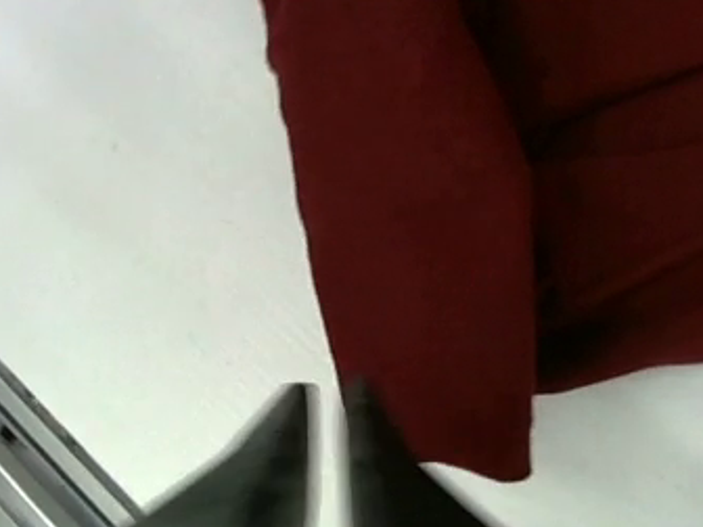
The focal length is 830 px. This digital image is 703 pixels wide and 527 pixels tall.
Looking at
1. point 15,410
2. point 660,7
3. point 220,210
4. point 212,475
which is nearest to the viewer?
point 212,475

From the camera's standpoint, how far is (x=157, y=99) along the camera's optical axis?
28.9cm

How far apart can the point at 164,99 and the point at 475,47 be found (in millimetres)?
127

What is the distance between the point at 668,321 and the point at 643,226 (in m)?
0.025

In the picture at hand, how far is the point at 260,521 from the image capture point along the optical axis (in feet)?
0.275

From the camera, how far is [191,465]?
11.95 inches

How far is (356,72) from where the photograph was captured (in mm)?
204

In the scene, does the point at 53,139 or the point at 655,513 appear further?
the point at 53,139

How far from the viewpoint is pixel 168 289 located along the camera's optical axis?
0.979ft

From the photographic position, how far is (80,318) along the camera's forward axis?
32.3 centimetres

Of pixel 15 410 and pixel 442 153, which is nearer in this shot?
pixel 442 153

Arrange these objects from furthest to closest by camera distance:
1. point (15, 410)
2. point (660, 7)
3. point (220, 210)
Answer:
point (15, 410) > point (220, 210) > point (660, 7)

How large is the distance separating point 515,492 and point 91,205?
18.5 centimetres

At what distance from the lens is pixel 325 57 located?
208 millimetres

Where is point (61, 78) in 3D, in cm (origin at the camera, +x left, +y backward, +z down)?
(10.8, -31.0, -6.9)

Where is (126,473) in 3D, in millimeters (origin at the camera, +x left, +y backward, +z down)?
(88, -321, 82)

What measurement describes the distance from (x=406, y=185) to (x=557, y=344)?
0.062 meters

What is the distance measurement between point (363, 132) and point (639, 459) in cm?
11.4

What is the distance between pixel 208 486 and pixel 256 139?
0.187 meters

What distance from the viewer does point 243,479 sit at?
96mm

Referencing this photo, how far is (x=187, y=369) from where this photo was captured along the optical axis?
0.299m

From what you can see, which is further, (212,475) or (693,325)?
(693,325)

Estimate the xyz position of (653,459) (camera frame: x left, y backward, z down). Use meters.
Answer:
(-0.081, -0.218, 0.052)
